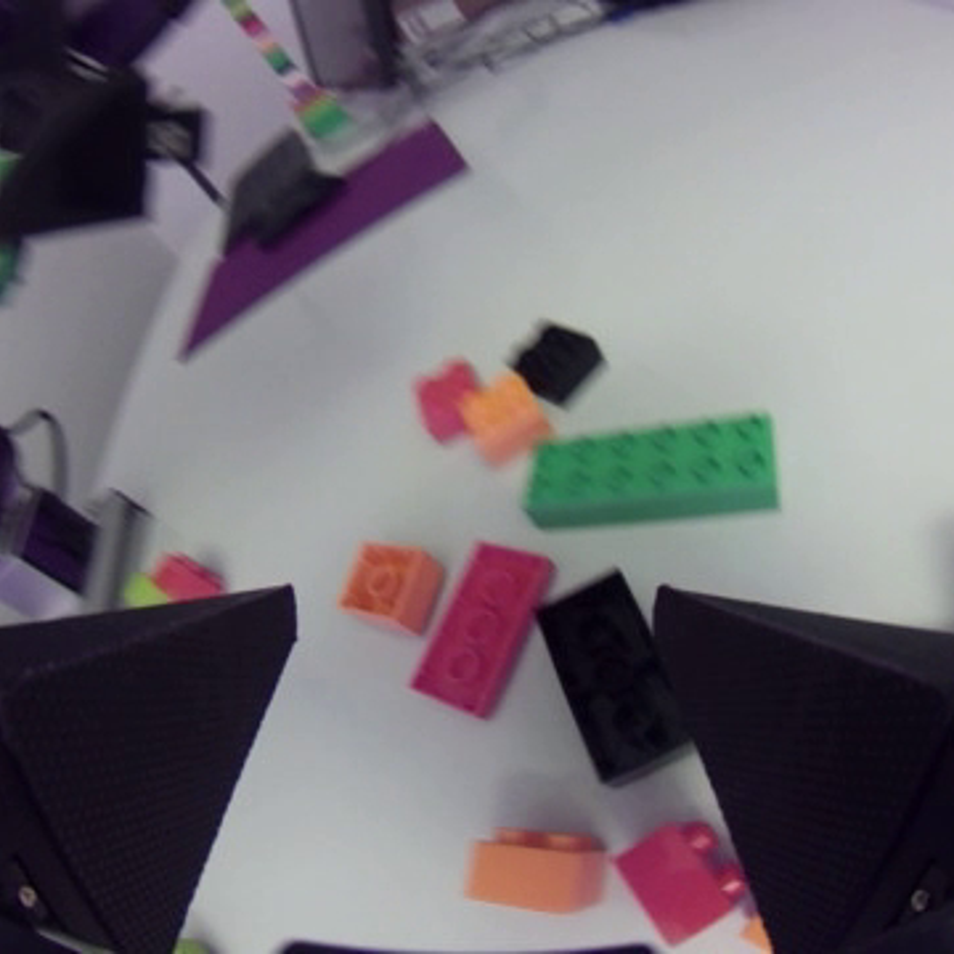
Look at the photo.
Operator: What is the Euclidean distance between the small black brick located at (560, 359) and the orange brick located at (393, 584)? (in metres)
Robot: 0.123 m
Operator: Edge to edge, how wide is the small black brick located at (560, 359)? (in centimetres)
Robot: 3.5 cm
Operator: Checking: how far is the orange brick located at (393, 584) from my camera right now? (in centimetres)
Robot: 23.4 cm
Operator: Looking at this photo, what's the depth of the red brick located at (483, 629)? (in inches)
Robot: 8.3 in
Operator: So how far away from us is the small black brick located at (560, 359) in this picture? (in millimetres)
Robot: 269 mm
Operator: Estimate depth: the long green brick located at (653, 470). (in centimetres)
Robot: 20.8 cm
